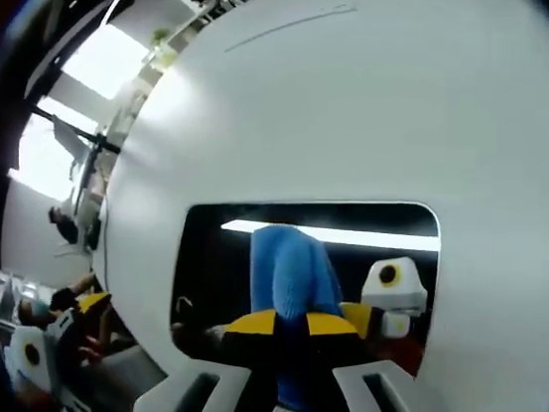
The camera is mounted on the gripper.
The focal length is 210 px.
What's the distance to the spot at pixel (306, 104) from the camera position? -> Looks like 189 millimeters.
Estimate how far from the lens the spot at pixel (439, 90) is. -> I'd say 122 millimeters.
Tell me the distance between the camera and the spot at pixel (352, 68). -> It's 176 millimeters away.
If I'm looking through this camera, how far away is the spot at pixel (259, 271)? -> Estimated at 126 millimeters.
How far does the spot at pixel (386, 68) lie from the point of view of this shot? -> It's 156 millimeters away.
